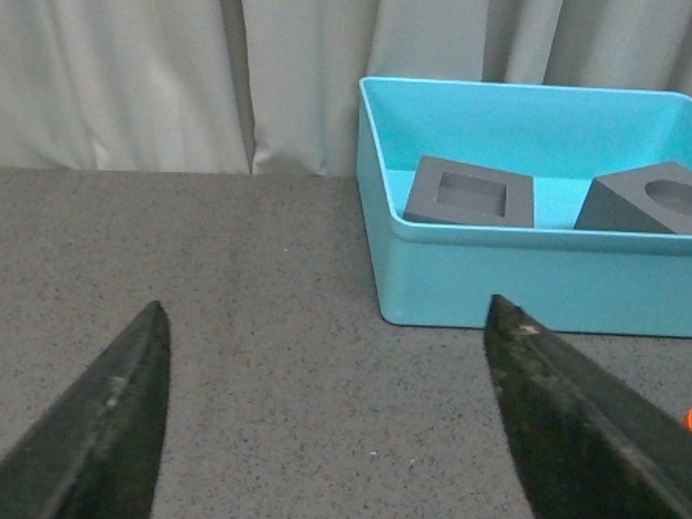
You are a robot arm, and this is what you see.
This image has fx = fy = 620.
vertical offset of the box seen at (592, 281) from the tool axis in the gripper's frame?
The gripper should go 19.2 cm down.
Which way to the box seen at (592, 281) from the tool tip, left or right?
Right, no doubt.
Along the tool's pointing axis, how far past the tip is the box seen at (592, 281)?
Around 26.3 cm to go.
